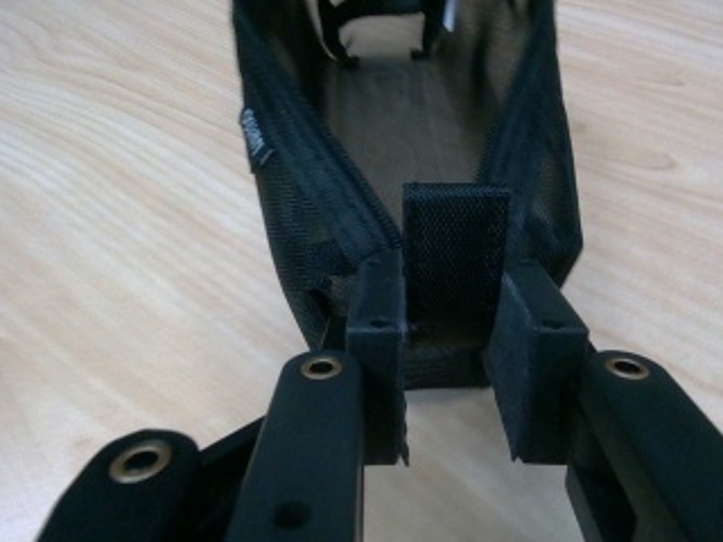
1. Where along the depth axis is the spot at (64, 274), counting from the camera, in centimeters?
Roughly 19.5cm.
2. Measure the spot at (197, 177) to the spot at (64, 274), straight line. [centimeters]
About 6.5cm.
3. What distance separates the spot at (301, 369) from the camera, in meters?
Somewhere near 0.072m.
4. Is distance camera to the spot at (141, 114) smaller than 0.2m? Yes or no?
No.
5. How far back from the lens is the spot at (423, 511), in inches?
Estimated at 5.1in.
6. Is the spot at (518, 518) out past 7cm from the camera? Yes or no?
Yes.
